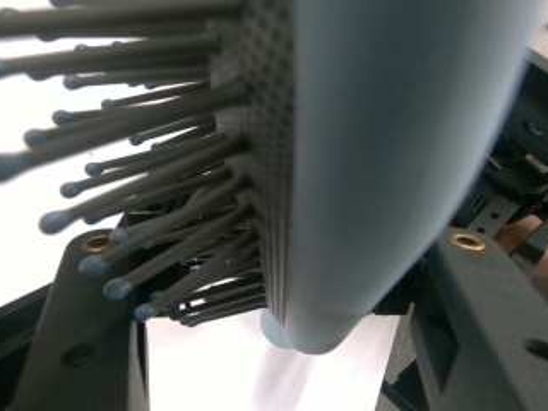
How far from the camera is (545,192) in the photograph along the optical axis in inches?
6.94

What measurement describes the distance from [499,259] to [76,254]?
0.280 ft

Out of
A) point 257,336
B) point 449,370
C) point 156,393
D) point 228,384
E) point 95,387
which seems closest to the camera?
point 95,387

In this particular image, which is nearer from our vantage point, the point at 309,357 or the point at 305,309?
the point at 305,309

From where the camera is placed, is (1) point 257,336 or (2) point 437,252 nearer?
(2) point 437,252

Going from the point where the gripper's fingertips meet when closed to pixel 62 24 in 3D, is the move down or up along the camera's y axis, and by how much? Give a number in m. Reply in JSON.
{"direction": "up", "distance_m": 0.018}

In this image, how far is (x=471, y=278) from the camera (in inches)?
2.80

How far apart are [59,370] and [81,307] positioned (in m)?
0.01

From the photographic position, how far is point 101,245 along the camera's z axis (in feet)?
0.25

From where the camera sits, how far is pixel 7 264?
0.636ft

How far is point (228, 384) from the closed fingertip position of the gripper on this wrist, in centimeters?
14.9

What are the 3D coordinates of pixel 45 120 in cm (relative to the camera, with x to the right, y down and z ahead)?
(-17.3, -6.4, 26.8)

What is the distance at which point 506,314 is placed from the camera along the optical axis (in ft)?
0.21

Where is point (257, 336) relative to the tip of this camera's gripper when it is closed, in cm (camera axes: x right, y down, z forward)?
(-0.7, 8.8, 13.0)

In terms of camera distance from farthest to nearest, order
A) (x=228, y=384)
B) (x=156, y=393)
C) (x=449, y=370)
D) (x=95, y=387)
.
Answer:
(x=228, y=384)
(x=156, y=393)
(x=449, y=370)
(x=95, y=387)

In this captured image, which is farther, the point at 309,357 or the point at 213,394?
the point at 309,357

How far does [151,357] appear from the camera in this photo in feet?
0.65

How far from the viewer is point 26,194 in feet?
0.74

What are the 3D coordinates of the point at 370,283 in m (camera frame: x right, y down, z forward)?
(0.017, 0.014, 0.066)

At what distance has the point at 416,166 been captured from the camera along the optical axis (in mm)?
47

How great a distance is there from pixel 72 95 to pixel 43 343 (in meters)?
0.30

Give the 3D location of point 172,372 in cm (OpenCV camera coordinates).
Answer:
(-5.6, 9.2, 19.9)

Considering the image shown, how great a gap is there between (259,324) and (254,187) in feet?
0.65

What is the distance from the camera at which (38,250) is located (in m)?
0.21

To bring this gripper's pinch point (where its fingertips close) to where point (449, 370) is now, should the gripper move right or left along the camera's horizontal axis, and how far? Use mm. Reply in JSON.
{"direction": "right", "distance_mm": 36}

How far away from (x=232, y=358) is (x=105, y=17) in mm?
209
